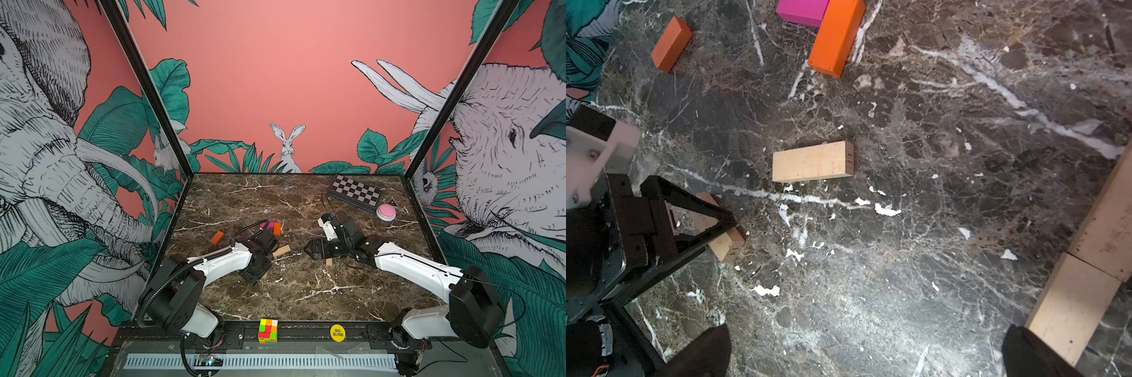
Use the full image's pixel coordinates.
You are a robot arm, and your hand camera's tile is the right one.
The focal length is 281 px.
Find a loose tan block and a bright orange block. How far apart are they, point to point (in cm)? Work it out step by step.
Loose tan block: at (813, 162), depth ≈ 23.2 cm
Bright orange block: at (837, 33), depth ≈ 23.5 cm
Difference in the image plane ≈ 10.3 cm
Depth difference = 23.5 - 23.2 = 0.3 cm
Total distance = √(difference in the image plane² + depth difference²) = √(10.3² + 0.3²) = 10.3 cm
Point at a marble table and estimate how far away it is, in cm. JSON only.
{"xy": [899, 313], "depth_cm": 20.1}
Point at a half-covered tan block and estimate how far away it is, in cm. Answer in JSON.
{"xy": [728, 248], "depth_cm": 26.5}
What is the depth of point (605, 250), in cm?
18.7
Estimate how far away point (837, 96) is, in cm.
24.7
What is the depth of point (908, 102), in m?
0.216
